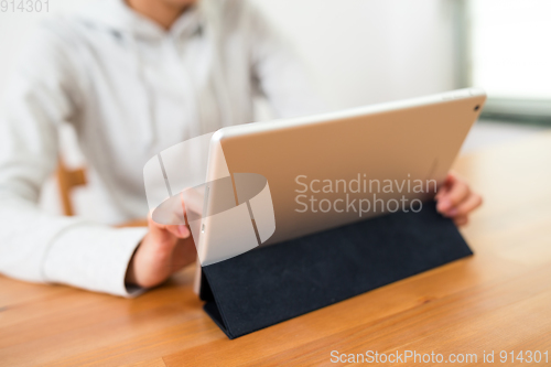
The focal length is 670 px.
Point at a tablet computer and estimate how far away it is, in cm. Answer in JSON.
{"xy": [326, 170], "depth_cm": 48.1}
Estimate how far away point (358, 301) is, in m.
0.516
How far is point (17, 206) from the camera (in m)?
0.624
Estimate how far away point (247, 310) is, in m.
0.490
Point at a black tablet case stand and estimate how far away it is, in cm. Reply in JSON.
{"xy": [326, 269], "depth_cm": 52.6}
